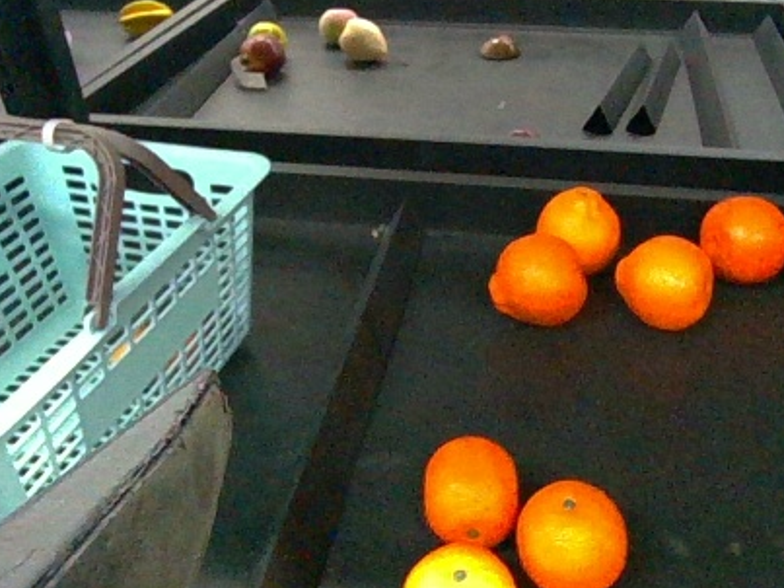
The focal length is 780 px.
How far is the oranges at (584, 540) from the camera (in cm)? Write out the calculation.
Actual size ≈ 7.9 cm
Endpoints: (516, 540), (629, 540)
Size in the image = 629 - 516 = 113 px
Depth = focal length * actual size / size in the image = 780 * 7.9 / 113 = 54.5 cm
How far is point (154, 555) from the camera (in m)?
0.081
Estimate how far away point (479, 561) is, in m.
0.518
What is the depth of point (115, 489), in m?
0.075
